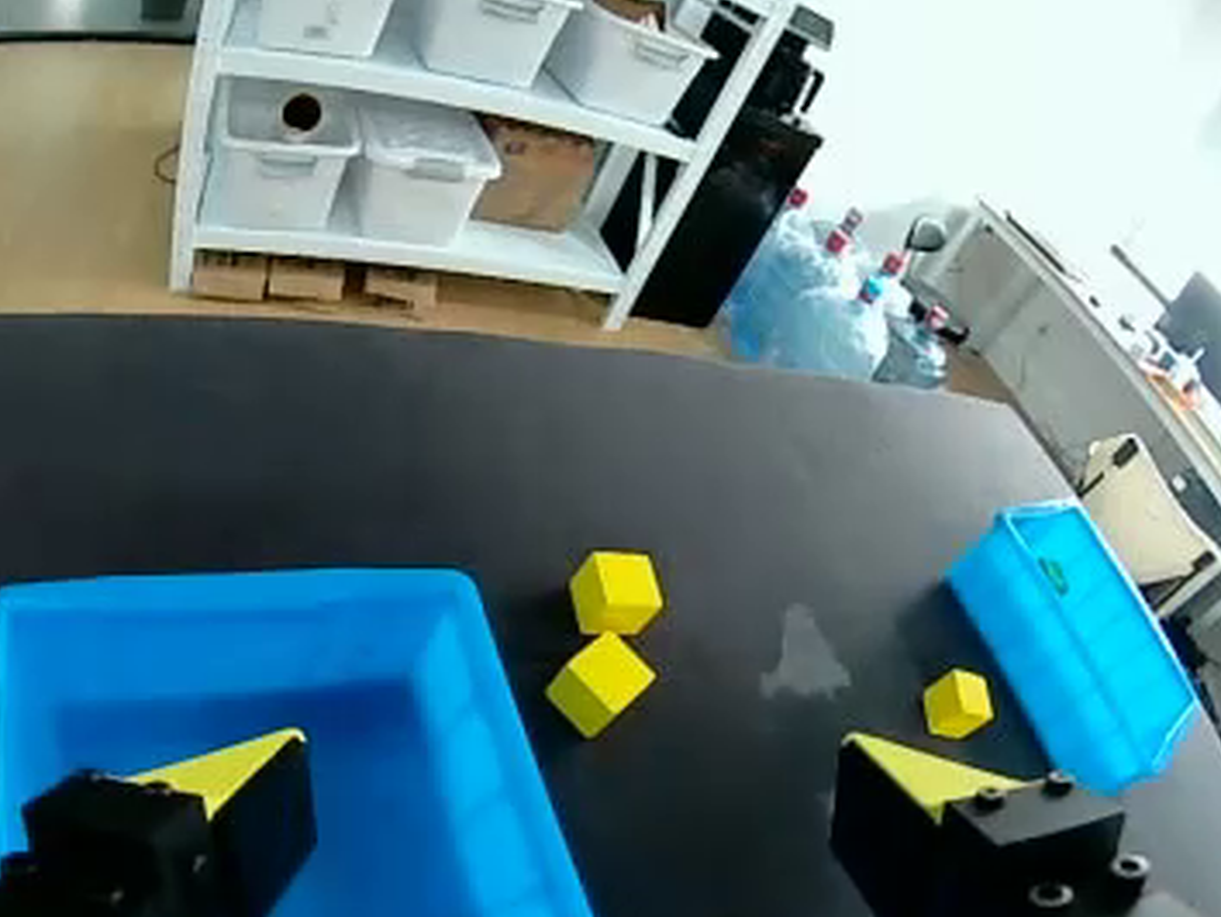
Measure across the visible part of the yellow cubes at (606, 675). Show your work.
Actual size ≈ 4.1 cm
Endpoints: (566, 716), (632, 650)
Size in pixels = √((632 − 566)² + (716 − 650)²) = 93 px
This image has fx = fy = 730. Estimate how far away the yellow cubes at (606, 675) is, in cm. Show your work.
Depth = focal length × actual size / size in pixels = 730 × 4.1 / 93 = 32.2 cm
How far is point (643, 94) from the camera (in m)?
1.424
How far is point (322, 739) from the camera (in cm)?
25.9
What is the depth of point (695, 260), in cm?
185.8
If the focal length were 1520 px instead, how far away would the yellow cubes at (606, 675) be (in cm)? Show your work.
Depth = focal length × actual size / size in pixels = 1520 × 4.1 / 93 = 67.0 cm
